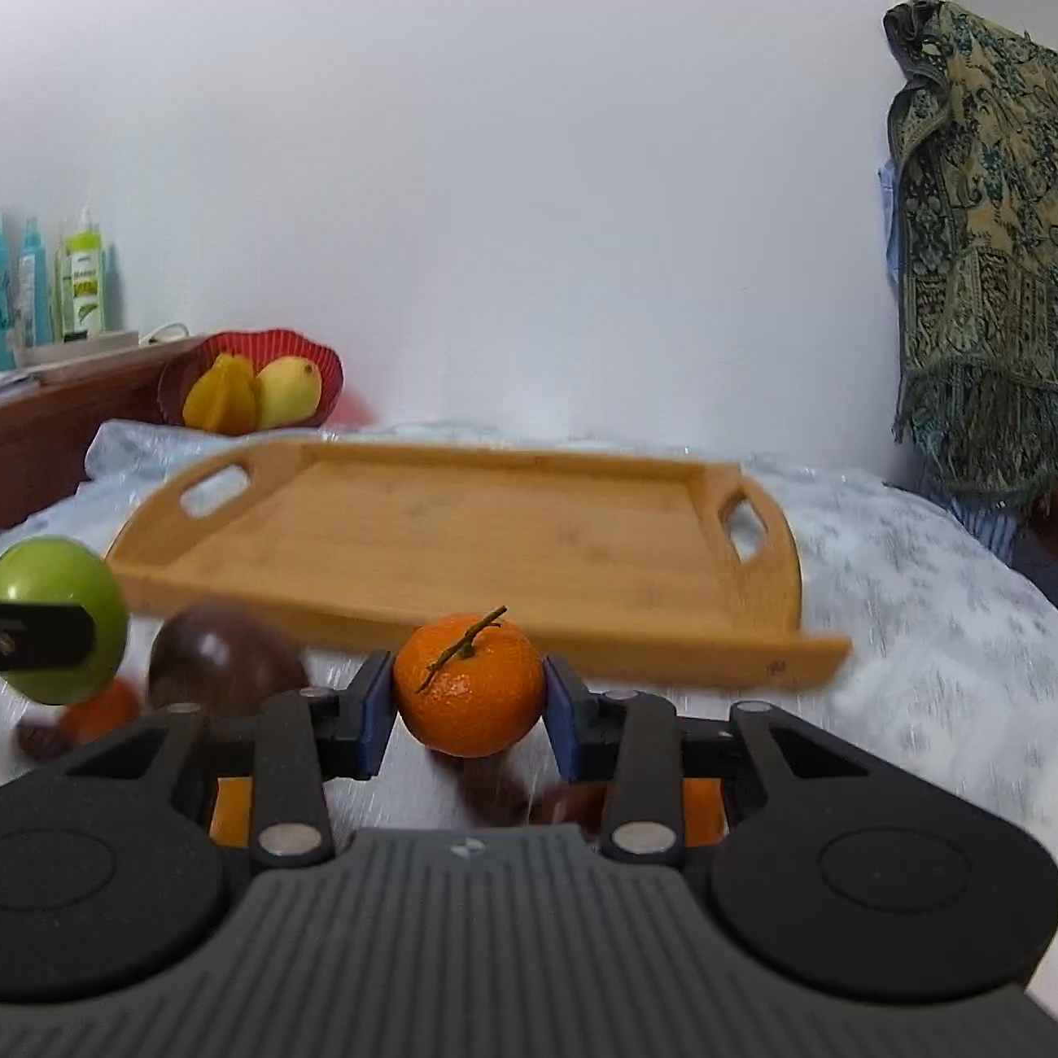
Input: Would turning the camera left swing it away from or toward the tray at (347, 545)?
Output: Toward.
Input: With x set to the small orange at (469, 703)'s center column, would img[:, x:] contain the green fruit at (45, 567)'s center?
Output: No.
